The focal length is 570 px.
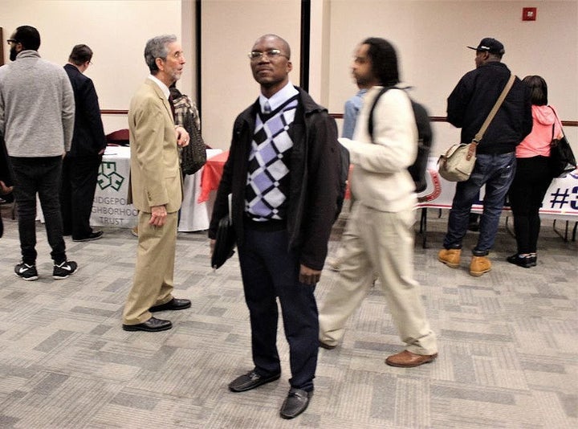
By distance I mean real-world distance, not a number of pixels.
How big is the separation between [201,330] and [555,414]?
5.28ft

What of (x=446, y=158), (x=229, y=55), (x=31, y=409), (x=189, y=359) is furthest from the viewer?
(x=229, y=55)

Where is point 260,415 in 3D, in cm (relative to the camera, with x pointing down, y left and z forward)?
(74, 11, 212)

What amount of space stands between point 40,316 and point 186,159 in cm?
137

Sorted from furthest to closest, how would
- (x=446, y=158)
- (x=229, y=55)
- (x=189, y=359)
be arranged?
(x=229, y=55) → (x=446, y=158) → (x=189, y=359)

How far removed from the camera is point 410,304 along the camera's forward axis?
242cm

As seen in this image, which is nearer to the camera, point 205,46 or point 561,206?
point 561,206

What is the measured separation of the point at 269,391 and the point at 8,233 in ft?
10.5

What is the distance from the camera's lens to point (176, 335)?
280cm

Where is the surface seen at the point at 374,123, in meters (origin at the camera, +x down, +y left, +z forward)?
(-0.35, -0.33, 2.20)

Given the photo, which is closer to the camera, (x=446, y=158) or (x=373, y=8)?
(x=446, y=158)

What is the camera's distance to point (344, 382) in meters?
2.38

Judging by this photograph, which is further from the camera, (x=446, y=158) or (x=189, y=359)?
(x=446, y=158)

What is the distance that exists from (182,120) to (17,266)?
1.38 meters

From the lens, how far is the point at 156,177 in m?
2.54

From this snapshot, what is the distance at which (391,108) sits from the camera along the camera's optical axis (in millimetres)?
2148

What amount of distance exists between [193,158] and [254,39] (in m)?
2.43

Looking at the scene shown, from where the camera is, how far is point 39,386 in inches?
90.9

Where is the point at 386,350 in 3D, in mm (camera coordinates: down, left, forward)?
(633, -454, 2670)

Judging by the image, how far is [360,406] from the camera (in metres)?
2.20

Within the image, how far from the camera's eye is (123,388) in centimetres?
230

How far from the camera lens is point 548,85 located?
582 cm

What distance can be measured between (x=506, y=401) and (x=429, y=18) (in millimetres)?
4610
